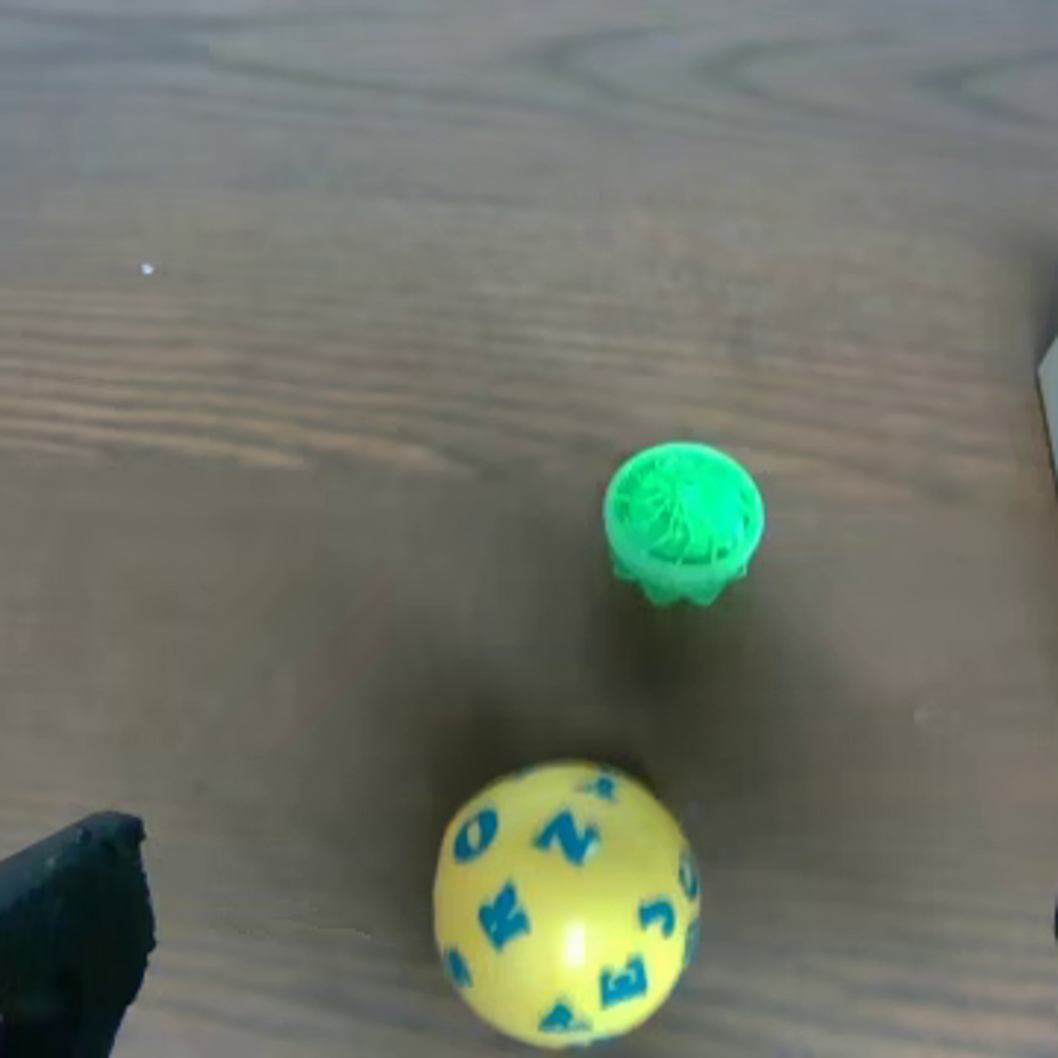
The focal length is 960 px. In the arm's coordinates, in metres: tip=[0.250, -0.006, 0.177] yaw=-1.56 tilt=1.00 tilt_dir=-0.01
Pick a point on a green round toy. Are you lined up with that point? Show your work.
Green round toy: pixel (680, 498)
Where the gripper would land if it went straight down: (564, 999)
Offset right in the image ~ 0.035 m
Offset up in the image ~ 0.151 m
Image right, in the arm's axes = (cos(yaw), sin(yaw)) = (cos(-1.56), sin(-1.56)) = (0.011, -1.000)
Image up, in the arm's axes = (-sin(yaw), cos(yaw)) = (1.000, 0.011)
Move = offset right * image right + offset up * image up = 0.035 * (0.011, -1.000) + 0.151 * (1.000, 0.011) = (0.151, -0.033) m
Target = tip + move = (0.250, -0.006) + (0.151, -0.033) = (0.401, -0.039) m
Distance to move = sqrt(0.151**2 + (-0.033)**2) = 0.155 m
Lined up (within 0.02 m)? 0.155 >= 0.02, so no
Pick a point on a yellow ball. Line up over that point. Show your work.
Yellow ball: pixel (568, 886)
Where the gripper would land if it went straight down: (564, 999)
Offset right in the image ~ 0.001 m
Offset up in the image ~ 0.023 m
Image right, in the arm's axes = (cos(yaw), sin(yaw)) = (cos(-1.56), sin(-1.56)) = (0.011, -1.000)
Image up, in the arm's axes = (-sin(yaw), cos(yaw)) = (1.000, 0.011)
Move = offset right * image right + offset up * image up = 0.001 * (0.011, -1.000) + 0.023 * (1.000, 0.011) = (0.023, -0.001) m
Target = tip + move = (0.250, -0.006) + (0.023, -0.001) = (0.273, -0.007) m
Distance to move = sqrt(0.023**2 + (-0.001)**2) = 0.023 m
Lined up to begin with (within 0.02 m)? 0.023 >= 0.02, so no
